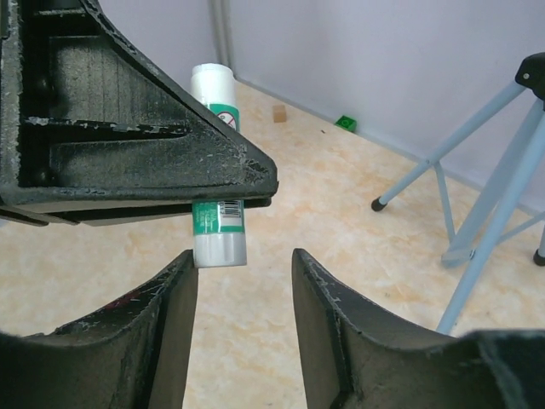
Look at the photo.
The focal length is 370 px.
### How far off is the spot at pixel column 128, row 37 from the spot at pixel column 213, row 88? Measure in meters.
approx 0.659 m

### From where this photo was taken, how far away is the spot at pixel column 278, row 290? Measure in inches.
20.2 in from the camera.

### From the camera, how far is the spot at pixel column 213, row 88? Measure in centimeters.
Roughly 13.5 cm from the viewpoint.

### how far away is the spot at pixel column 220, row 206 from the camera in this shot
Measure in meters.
0.127 m or so.

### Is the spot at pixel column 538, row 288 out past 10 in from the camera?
yep

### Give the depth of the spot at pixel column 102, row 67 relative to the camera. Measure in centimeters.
Roughly 12.1 cm.

